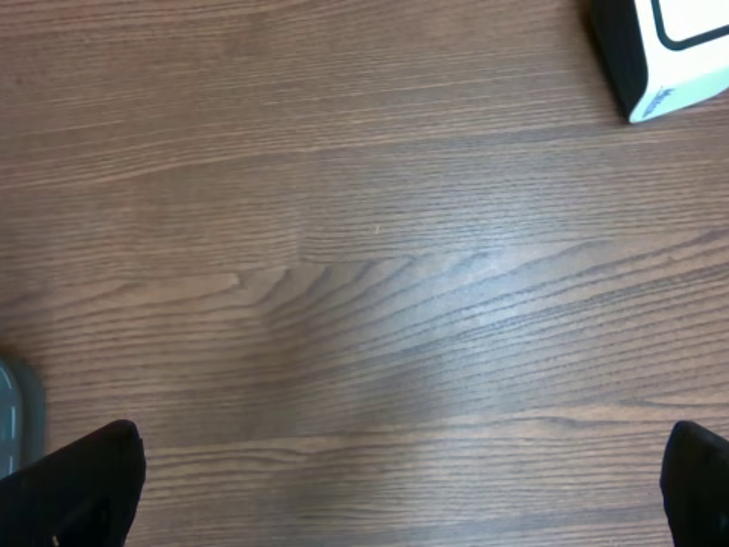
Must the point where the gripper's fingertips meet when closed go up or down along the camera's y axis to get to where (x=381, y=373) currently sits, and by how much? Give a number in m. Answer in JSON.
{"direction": "down", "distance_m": 0.038}

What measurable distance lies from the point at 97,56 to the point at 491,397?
0.403 metres

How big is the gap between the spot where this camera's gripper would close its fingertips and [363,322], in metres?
0.269

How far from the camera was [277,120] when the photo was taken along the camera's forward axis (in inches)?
15.25

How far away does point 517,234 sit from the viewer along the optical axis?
0.365m

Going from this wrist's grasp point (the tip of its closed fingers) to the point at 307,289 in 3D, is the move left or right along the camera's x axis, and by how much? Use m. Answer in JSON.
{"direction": "left", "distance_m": 0.047}

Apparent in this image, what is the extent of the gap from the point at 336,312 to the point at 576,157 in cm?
21.8

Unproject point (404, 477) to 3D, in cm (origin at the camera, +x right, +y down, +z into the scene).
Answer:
(2.9, 14.5, 34.8)

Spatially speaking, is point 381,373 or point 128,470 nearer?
point 128,470

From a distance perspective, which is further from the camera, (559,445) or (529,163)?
(529,163)

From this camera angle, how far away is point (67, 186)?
391 mm

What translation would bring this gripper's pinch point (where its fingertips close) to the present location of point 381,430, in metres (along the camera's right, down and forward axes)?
(0.008, 0.079, 0.258)

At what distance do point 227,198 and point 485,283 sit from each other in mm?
205

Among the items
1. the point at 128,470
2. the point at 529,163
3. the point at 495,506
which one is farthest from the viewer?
the point at 529,163

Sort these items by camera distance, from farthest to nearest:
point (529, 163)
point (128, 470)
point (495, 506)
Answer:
point (529, 163) → point (495, 506) → point (128, 470)

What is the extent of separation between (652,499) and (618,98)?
1.214 feet

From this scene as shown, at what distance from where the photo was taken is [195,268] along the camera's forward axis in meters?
0.376

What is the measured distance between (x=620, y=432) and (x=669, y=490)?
30.5 centimetres

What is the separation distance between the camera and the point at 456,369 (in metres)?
0.355

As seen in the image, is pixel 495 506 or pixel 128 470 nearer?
pixel 128 470

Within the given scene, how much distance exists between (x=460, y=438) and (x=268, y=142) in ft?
0.867

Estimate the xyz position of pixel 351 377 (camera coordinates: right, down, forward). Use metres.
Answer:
(-0.009, 0.075, 0.359)

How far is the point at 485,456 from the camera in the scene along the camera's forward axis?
346mm

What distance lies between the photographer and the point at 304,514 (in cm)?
34.9

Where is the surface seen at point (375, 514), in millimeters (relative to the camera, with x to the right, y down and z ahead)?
(8, 170, 346)

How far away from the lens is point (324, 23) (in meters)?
0.395

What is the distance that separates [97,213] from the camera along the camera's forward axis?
387 mm
